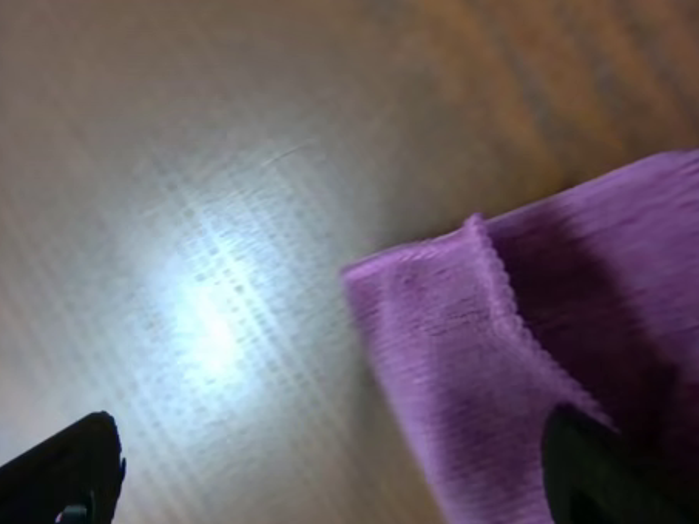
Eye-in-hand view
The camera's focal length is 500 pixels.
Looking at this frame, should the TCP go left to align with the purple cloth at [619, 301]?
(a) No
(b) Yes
a

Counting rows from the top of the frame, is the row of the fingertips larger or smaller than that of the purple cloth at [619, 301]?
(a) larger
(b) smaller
a

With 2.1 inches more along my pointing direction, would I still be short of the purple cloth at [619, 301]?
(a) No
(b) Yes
a

